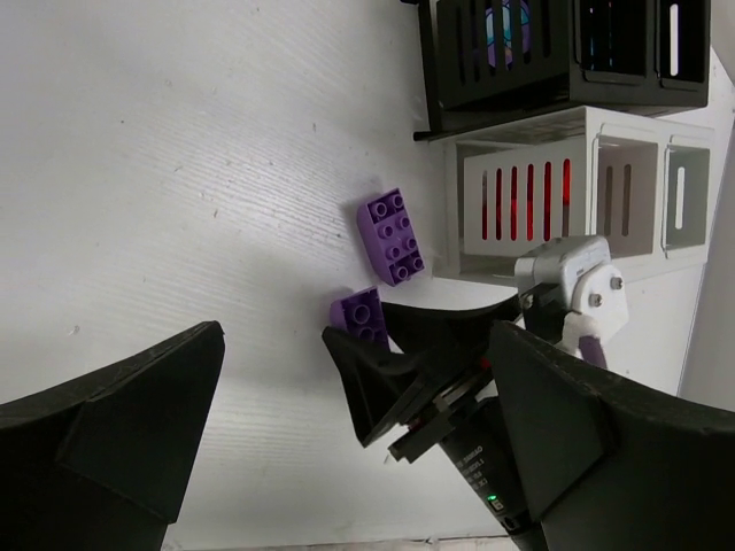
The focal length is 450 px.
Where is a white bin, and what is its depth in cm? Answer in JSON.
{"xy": [580, 171], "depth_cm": 25.9}
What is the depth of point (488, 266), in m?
0.346
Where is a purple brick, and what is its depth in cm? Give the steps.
Location: (384, 223)
Edge pixels: (375, 199), (403, 281)
Apparent size = sqrt((403 - 375)^2 + (281 - 199)^2) = 87 px
Physical size ≈ 6.2 cm
Depth = focal length * physical size / apparent size = 450 * 6.2 / 87 = 32.1 cm
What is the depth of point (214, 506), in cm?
27.6
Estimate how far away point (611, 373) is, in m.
0.096
